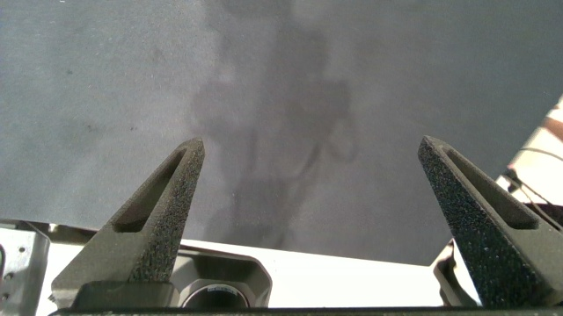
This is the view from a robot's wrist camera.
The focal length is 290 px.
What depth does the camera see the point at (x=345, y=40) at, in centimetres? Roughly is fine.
Close to 23 cm.
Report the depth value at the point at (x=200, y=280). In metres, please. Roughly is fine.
It's 0.37 m away.
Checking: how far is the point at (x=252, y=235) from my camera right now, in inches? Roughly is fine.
About 13 in from the camera.
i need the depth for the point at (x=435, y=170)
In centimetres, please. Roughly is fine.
Close to 11 cm.
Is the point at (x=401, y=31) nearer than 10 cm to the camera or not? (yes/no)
no
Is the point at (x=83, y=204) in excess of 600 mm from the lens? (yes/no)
no
